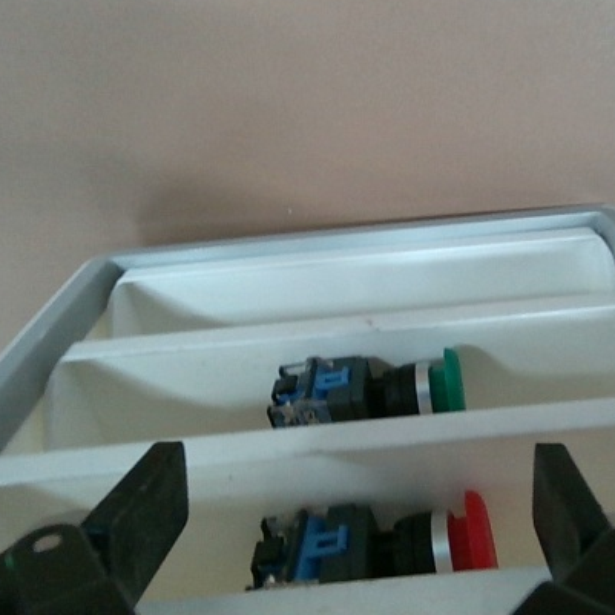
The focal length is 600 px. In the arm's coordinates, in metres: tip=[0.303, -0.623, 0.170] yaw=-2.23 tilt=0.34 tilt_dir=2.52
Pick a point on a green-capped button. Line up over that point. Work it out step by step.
Green-capped button: pixel (368, 390)
Where the gripper would land: (360, 478)
Error right in the image ≈ 0.000 m
Error up in the image ≈ -0.024 m, ignoring height (the point only appears above the landing spot because of the viewpoint)
Image right, in the arm's axes = (cos(yaw), sin(yaw)) = (cos(-2.23), sin(-2.23)) = (-0.612, -0.790)
Image up, in the arm's axes = (-sin(yaw), cos(yaw)) = (0.790, -0.612)
Move = error right × image right + error up × image up = 0.000 × (-0.612, -0.790) + (-0.024) × (0.790, -0.612) = (-0.019, 0.015) m
New position = tip + move = (0.303, -0.623) + (-0.019, 0.015) = (0.284, -0.608) m
Distance to move = √((-0.019)² + 0.015²) = 0.024 m
Lined up to begin with (within 0.02 m)? 0.024 ≥ 0.02, so no
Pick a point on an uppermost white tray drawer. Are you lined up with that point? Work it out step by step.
Uppermost white tray drawer: pixel (362, 281)
Where the gripper would land: (360, 478)
Error right in the image ≈ -0.005 m
Error up in the image ≈ -0.016 m, ignoring height (the point only appears above the landing spot because of the viewpoint)
Image right, in the arm's axes = (cos(yaw), sin(yaw)) = (cos(-2.23), sin(-2.23)) = (-0.612, -0.790)
Image up, in the arm's axes = (-sin(yaw), cos(yaw)) = (0.790, -0.612)
Move = error right × image right + error up × image up = -0.005 × (-0.612, -0.790) + (-0.016) × (0.790, -0.612) = (-0.010, 0.014) m
New position = tip + move = (0.303, -0.623) + (-0.010, 0.014) = (0.293, -0.609) m
Distance to move = √((-0.010)² + 0.014²) = 0.017 m
Lined up (within 0.02 m)? 0.017 < 0.02, so yes
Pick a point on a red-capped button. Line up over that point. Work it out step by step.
Red-capped button: pixel (378, 542)
Where the gripper would land: (360, 478)
Error right in the image ≈ 0.004 m
Error up in the image ≈ -0.039 m
Image right, in the arm's axes = (cos(yaw), sin(yaw)) = (cos(-2.23), sin(-2.23)) = (-0.612, -0.790)
Image up, in the arm's axes = (-sin(yaw), cos(yaw)) = (0.790, -0.612)
Move = error right × image right + error up × image up = 0.004 × (-0.612, -0.790) + (-0.039) × (0.790, -0.612) = (-0.033, 0.021) m
New position = tip + move = (0.303, -0.623) + (-0.033, 0.021) = (0.270, -0.602) m
Distance to move = √((-0.033)² + 0.021²) = 0.039 m
Lined up to begin with (within 0.02 m)? 0.039 ≥ 0.02, so no
